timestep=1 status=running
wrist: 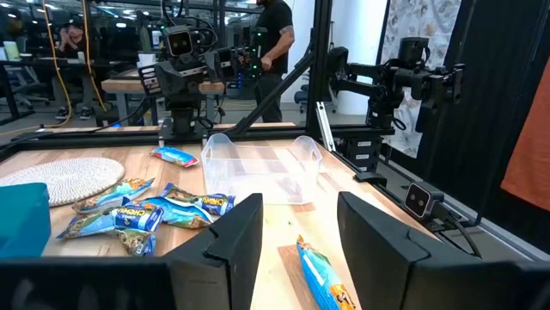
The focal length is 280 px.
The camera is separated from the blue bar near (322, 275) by 0.28 m.
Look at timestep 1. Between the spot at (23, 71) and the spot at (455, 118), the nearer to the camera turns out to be the spot at (455, 118).
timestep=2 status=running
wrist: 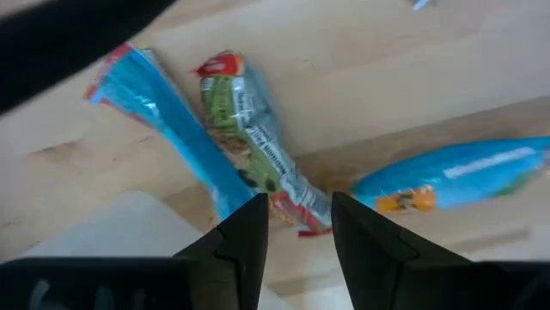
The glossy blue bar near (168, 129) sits 0.14 m from the camera.
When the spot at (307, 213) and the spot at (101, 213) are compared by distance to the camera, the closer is the spot at (307, 213).
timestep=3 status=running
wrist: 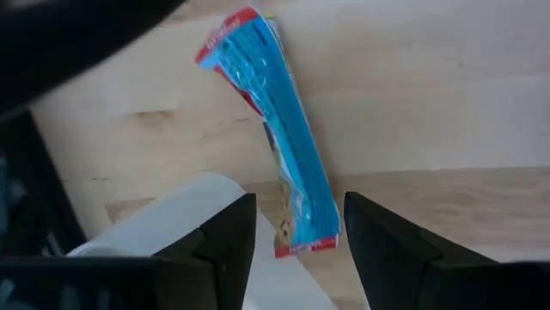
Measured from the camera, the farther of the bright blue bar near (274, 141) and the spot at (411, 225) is the bright blue bar near (274, 141).
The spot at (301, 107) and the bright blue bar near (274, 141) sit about 0.02 m from each other.
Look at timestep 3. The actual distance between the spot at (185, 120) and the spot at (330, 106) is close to 0.09 m.
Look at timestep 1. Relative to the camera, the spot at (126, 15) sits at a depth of 3.27 m.
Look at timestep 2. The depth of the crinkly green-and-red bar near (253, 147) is 0.15 m.
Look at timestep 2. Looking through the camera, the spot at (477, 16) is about 0.15 m away.
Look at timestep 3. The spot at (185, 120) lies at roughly 0.17 m from the camera.
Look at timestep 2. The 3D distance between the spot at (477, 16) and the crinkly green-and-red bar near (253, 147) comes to 0.14 m.
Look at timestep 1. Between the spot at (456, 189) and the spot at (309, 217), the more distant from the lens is the spot at (456, 189).
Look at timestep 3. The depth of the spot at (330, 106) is 0.14 m.
